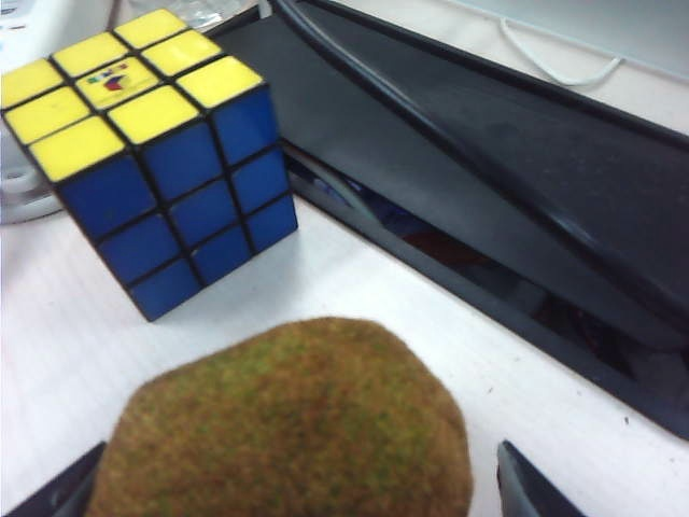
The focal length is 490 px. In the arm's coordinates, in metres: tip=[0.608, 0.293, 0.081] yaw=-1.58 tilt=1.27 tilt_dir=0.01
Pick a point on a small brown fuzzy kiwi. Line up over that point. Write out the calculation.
Small brown fuzzy kiwi: pixel (286, 424)
Spot straight below the gripper: (304, 447)
Gap right in the image ~ -0.001 m
Gap up in the image ~ -0.004 m
Image right, in the arm's axes = (cos(yaw), sin(yaw)) = (cos(-1.58), sin(-1.58)) = (-0.009, -1.000)
Image up, in the arm's axes = (-sin(yaw), cos(yaw)) = (1.000, -0.009)
Move = gap right * image right + gap up * image up = -0.001 * (-0.009, -1.000) + (-0.004) * (1.000, -0.009) = (-0.004, 0.001) m
New position = tip + move = (0.608, 0.293) + (-0.004, 0.001) = (0.604, 0.294) m
Length of the move = sqrt((-0.004)**2 + 0.001**2) = 0.004 m
Lined up before moving (within 0.02 m)? 0.004 < 0.02, so yes
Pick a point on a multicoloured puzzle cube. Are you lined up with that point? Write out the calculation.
Multicoloured puzzle cube: pixel (157, 157)
Spot straight below the gripper: (304, 447)
Gap right in the image ~ -0.038 m
Gap up in the image ~ 0.059 m
Image right, in the arm's axes = (cos(yaw), sin(yaw)) = (cos(-1.58), sin(-1.58)) = (-0.009, -1.000)
Image up, in the arm's axes = (-sin(yaw), cos(yaw)) = (1.000, -0.009)
Move = gap right * image right + gap up * image up = -0.038 * (-0.009, -1.000) + 0.059 * (1.000, -0.009) = (0.059, 0.037) m
New position = tip + move = (0.608, 0.293) + (0.059, 0.037) = (0.667, 0.330) m
Length of the move = sqrt(0.059**2 + 0.037**2) = 0.070 m
Lined up (within 0.02 m)? 0.070 >= 0.02, so no
